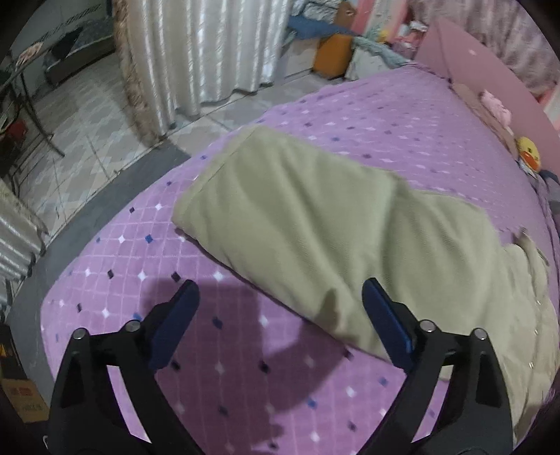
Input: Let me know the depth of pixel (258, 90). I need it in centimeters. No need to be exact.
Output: 103
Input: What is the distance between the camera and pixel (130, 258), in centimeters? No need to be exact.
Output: 14
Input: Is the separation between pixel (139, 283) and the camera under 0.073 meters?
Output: Nope.
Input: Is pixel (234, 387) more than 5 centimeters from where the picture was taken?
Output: Yep.
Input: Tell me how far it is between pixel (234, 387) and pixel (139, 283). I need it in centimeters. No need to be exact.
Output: 10
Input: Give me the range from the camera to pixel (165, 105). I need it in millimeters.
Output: 605
